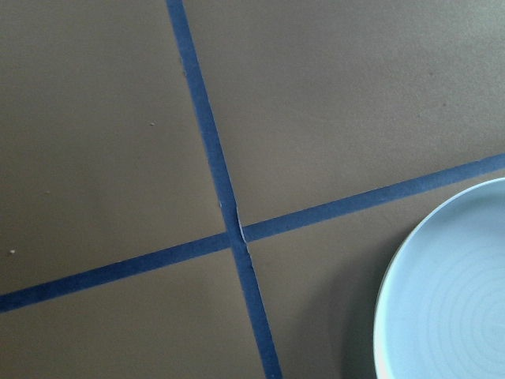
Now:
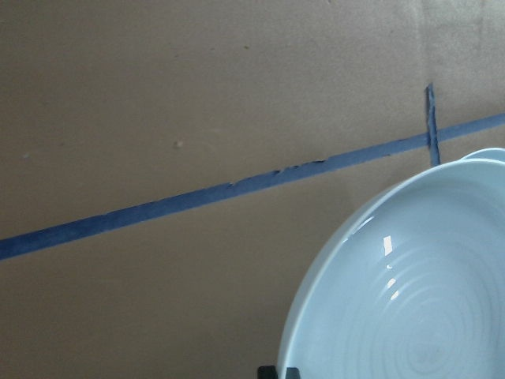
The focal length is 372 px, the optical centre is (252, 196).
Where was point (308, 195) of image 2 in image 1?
out of view
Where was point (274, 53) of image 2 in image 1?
out of view
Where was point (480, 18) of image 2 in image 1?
out of view
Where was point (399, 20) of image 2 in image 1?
out of view
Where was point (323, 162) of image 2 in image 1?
out of view
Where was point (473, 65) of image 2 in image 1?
out of view
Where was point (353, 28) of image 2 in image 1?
out of view
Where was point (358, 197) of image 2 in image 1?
out of view
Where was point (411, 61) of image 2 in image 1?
out of view
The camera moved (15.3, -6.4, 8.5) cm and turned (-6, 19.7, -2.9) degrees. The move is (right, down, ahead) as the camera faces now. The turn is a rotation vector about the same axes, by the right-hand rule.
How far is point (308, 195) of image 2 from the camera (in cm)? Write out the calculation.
In image 1: out of view, so can't triangulate
Depth by eye ≈ 24.8 cm
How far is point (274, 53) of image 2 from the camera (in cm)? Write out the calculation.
In image 1: out of view, so can't triangulate
Depth by eye ≈ 23.3 cm
